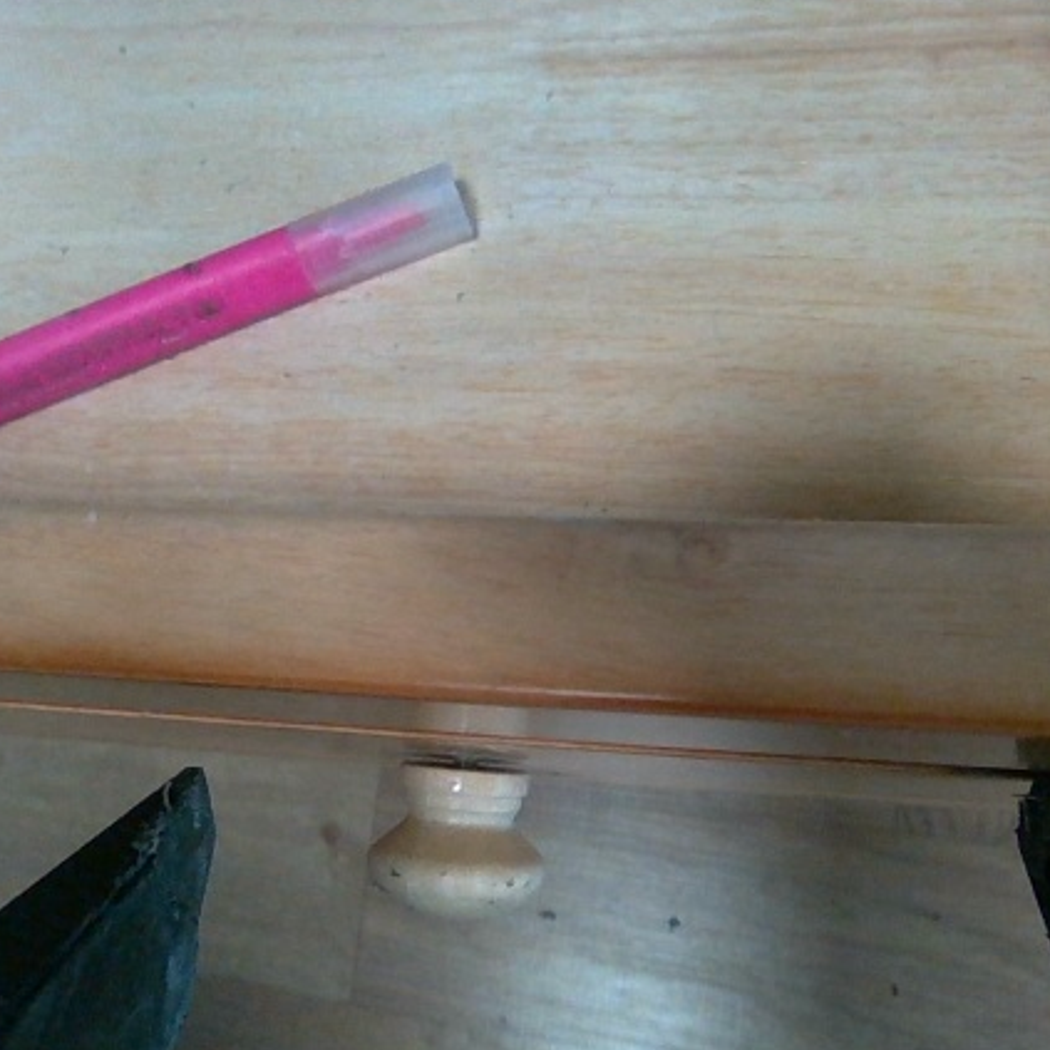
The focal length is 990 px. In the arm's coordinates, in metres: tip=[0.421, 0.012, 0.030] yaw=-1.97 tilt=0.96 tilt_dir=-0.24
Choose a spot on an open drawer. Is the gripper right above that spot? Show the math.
Open drawer: at (520, 629)
Where the gripper would land: (595, 792)
Offset right in the picture ≈ -0.001 m
Offset up in the picture ≈ 0.007 m
Picture right, in the arm's axes = (cos(yaw), sin(yaw)) = (cos(-1.97), sin(-1.97)) = (-0.389, -0.921)
Picture up, in the arm's axes = (-sin(yaw), cos(yaw)) = (0.921, -0.389)
Move = offset right × picture right + offset up × picture up = -0.001 × (-0.389, -0.921) + 0.007 × (0.921, -0.389) = (0.007, -0.002) m
New position = tip + move = (0.421, 0.012) + (0.007, -0.002) = (0.428, 0.010) m
Length of the move = √(0.007² + (-0.002)²) = 0.007 m
Lined up (within 0.02 m)? 0.007 < 0.02, so yes
